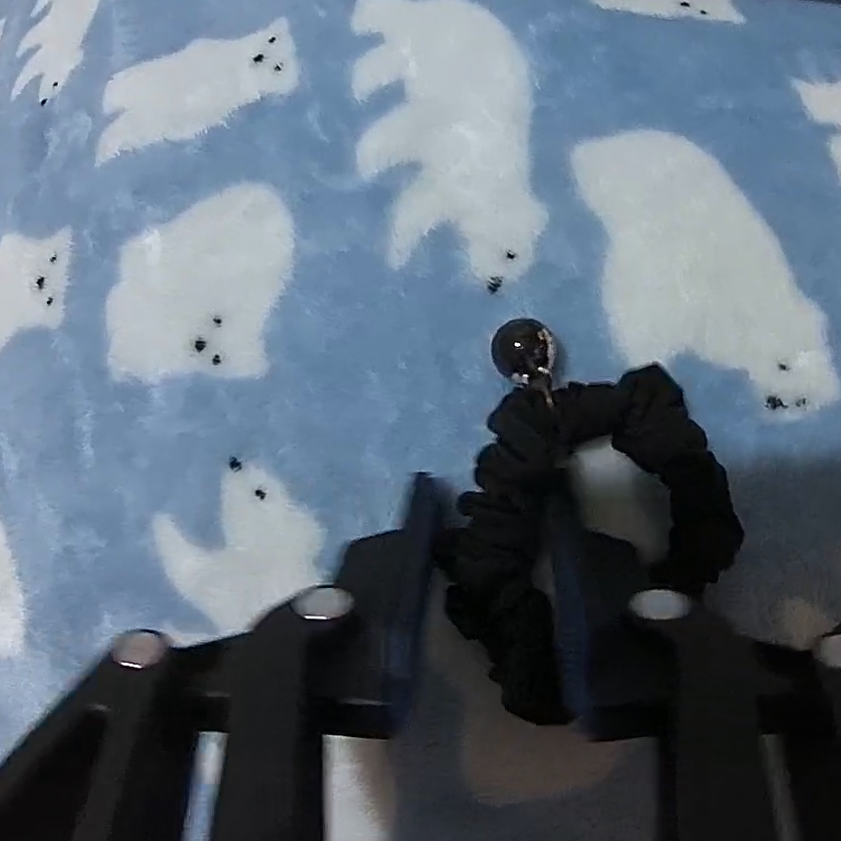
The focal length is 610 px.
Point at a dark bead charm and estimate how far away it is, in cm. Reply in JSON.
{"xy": [524, 348], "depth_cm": 12.7}
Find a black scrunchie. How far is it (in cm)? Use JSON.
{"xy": [497, 605], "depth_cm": 10.8}
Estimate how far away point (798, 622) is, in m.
0.112
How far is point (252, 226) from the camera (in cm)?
14.5
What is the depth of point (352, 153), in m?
0.149
